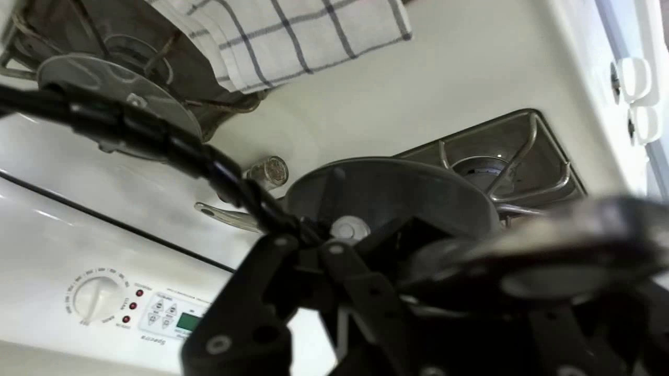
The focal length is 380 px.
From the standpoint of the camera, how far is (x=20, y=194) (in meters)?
0.459

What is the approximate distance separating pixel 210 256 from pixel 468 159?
0.435 m

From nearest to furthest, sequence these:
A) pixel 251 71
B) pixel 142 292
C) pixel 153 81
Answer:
pixel 251 71, pixel 153 81, pixel 142 292

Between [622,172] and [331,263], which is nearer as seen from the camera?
[331,263]

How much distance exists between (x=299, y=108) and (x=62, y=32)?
23.5 centimetres

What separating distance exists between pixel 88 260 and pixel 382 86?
42.1cm

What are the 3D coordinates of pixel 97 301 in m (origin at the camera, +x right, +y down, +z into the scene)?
(-0.302, 0.142, 0.484)

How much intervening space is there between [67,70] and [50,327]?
0.973ft

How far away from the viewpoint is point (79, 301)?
0.471m

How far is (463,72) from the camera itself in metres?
0.367

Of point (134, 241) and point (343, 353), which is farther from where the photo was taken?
point (134, 241)

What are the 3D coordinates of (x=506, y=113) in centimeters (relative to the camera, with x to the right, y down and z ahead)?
(17.7, -8.0, 40.3)

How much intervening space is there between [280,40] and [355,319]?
229mm

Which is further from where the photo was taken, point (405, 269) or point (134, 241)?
point (134, 241)

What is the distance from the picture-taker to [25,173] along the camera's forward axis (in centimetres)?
46.9

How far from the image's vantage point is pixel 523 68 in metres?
0.354

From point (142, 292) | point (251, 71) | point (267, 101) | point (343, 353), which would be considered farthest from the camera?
point (142, 292)

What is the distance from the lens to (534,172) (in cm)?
48.1

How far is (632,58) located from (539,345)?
46.4 cm

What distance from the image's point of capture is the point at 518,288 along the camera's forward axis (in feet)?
0.290

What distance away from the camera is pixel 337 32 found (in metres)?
0.258

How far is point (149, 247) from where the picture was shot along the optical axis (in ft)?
1.799

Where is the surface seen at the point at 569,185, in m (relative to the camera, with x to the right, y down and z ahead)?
(0.294, -0.005, 0.486)
